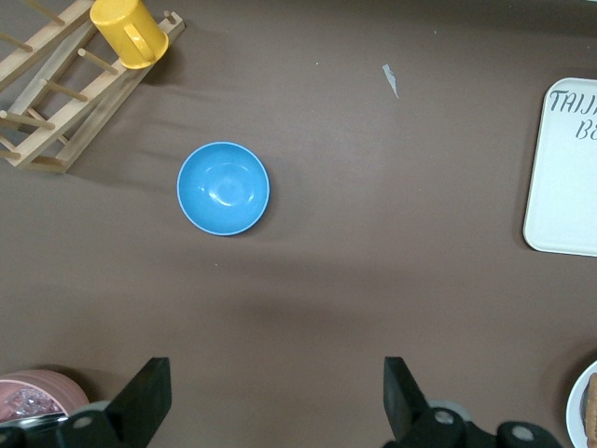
Prompt: How far in front of the end effector tip, along its axis, is the blue bowl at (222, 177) (cm)? Roughly is fine.
Response: 40 cm

Prompt: in gripper frame, up/down to the blue bowl (cm)? Roughly is fine.
Response: 10 cm up

Prompt: In this picture, the blue bowl is left of the gripper or right?
Response: left

